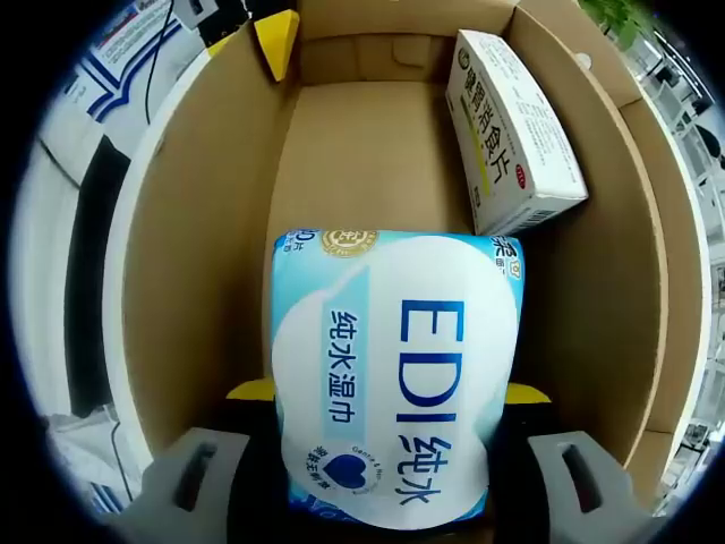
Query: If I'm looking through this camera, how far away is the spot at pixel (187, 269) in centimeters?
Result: 6.9 centimeters
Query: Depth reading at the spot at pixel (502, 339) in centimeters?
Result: 6.2 centimeters
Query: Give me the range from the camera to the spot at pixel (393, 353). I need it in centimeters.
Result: 6.2 centimeters
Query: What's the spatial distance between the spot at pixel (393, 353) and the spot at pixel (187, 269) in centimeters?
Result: 8.0 centimeters
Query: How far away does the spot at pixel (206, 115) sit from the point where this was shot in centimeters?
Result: 6.1 centimeters
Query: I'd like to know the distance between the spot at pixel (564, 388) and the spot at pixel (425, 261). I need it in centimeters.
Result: 8.1 centimeters
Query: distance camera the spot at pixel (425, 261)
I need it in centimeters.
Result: 6.5 centimeters
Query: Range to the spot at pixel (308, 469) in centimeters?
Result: 5.8 centimeters
